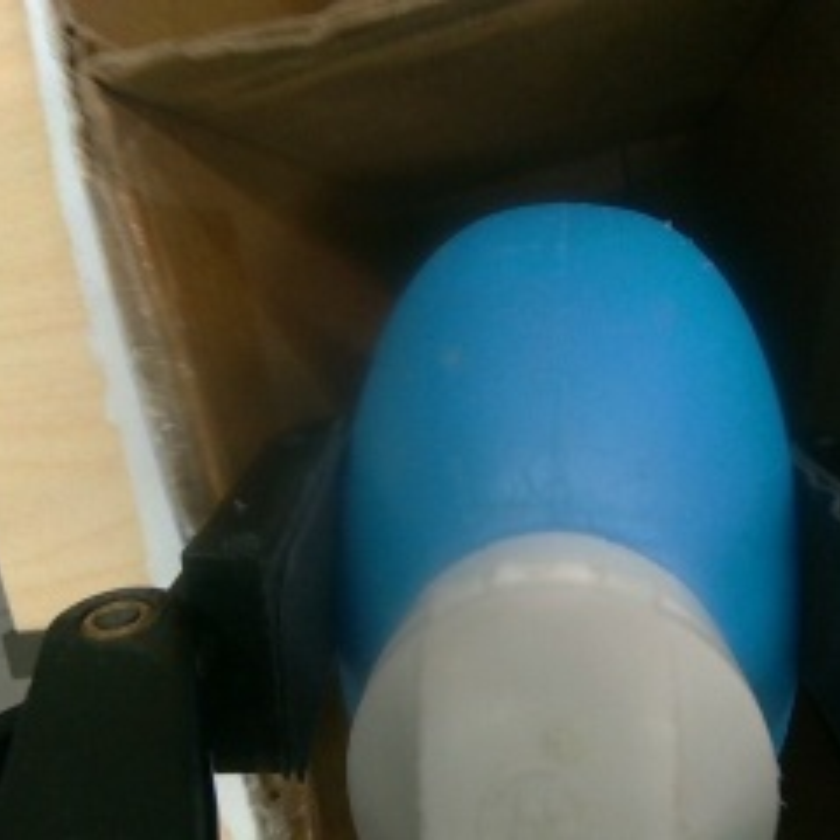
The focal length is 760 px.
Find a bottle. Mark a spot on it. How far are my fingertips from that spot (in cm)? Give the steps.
Where the fingertips would meet: at (541, 471), depth ≈ 11.4 cm
Bottle: at (603, 449), depth ≈ 7.7 cm
Ahead = object depth - fingertip depth = 7.7 - 11.4 = -3.7 cm
Right of the fingertips ≈ 0.3 cm
Down from the fingertips ≈ -0.5 cm
Distance = sqrt(ahead^2 + right^2 + down^2) = sqrt((-3.7)^2 + 0.3^2 + (-0.5)^2) = 3.7 cm
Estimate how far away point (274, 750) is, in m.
0.075
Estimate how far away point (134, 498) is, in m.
0.300
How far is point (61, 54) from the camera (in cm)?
8.8
